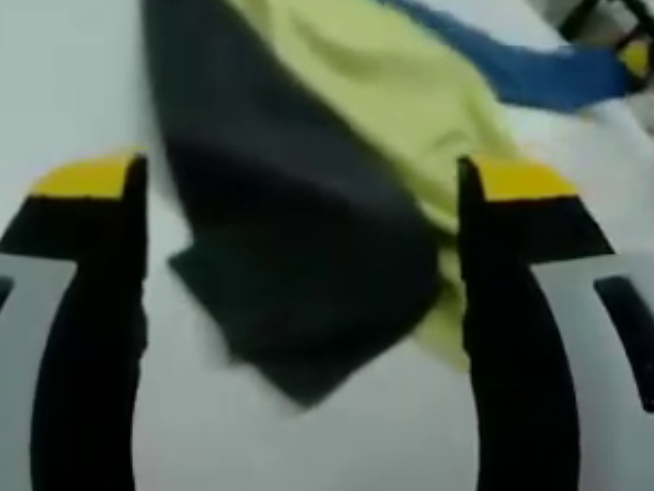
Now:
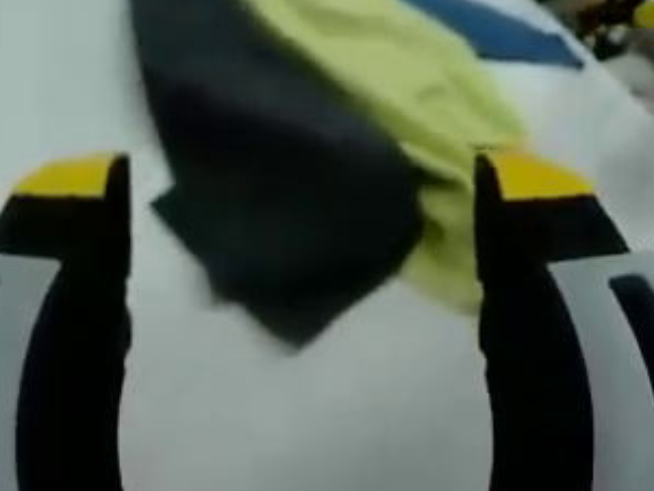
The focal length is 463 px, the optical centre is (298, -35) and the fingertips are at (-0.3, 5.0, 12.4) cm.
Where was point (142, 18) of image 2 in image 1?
[155, 50]
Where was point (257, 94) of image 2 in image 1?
[268, 136]
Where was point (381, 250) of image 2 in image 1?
[394, 313]
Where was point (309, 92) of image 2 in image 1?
[320, 134]
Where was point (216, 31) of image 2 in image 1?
[228, 67]
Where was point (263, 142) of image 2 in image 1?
[279, 195]
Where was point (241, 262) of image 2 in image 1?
[254, 316]
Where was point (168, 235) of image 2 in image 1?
[182, 290]
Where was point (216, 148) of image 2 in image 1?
[230, 195]
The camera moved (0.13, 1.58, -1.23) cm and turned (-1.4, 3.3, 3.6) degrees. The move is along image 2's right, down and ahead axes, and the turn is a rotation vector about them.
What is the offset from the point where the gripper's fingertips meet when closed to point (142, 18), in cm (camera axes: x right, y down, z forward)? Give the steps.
Match in image 1: (155, 50)
Lens distortion: too large to triangulate
Estimated depth: about 24.9 cm
Right of the camera: about -8.8 cm
Down from the camera: about 3.0 cm
Offset = (right, down, depth) - fingertips = (-8.8, 3.0, 24.9) - (-0.3, 5.0, 12.4) = (-8.5, -2.0, 12.5) cm
Between the fingers? no
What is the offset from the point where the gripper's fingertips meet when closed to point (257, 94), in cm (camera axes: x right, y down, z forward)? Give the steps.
Match in image 1: (268, 136)
Lens distortion: too large to triangulate
Estimated depth: about 22.1 cm
Right of the camera = (x - centre x) * depth / focal length = (257 - 298) * 22.1 / 463 = -2.0 cm
Down from the camera = (y - centre y) * depth / focal length = (94 - (-35)) * 22.1 / 463 = 6.2 cm
Offset = (right, down, depth) - fingertips = (-2.0, 6.2, 22.1) - (-0.3, 5.0, 12.4) = (-1.7, 1.2, 9.7) cm
Between the fingers? no
